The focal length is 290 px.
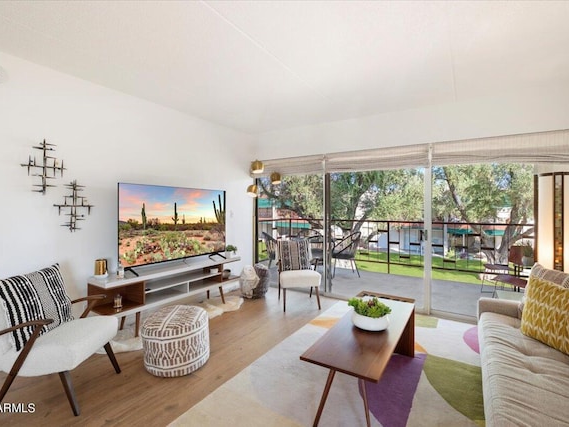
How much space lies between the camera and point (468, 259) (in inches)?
189

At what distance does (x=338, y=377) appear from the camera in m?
2.17

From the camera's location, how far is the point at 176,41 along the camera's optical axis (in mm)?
2123

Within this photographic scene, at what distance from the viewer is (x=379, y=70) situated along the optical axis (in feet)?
8.47

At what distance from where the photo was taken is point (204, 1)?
1.71 m

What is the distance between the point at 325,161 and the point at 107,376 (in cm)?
341

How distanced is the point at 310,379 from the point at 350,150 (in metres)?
2.88

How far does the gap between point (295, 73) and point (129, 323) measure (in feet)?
10.1

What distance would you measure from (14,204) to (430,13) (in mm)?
3439

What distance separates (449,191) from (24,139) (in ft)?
16.5

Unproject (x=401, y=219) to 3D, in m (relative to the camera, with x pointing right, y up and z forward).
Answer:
(2.08, -0.11, 5.17)

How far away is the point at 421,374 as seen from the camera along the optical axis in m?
2.22

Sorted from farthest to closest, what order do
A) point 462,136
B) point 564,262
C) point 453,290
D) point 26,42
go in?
point 453,290
point 462,136
point 564,262
point 26,42

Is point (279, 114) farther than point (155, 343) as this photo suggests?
Yes

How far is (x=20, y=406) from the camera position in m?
1.87

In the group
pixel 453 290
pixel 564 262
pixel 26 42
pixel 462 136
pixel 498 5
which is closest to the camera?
pixel 498 5

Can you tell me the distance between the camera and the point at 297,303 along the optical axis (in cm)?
388

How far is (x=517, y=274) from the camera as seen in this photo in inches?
154

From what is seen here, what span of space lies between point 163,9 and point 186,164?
2.20m

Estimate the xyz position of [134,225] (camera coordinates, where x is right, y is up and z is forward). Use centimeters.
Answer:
(-154, -12, 298)

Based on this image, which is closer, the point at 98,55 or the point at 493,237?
the point at 98,55

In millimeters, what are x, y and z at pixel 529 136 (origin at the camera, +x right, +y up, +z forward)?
(2507, 788, 2980)

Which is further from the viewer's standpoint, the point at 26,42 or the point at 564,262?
the point at 564,262
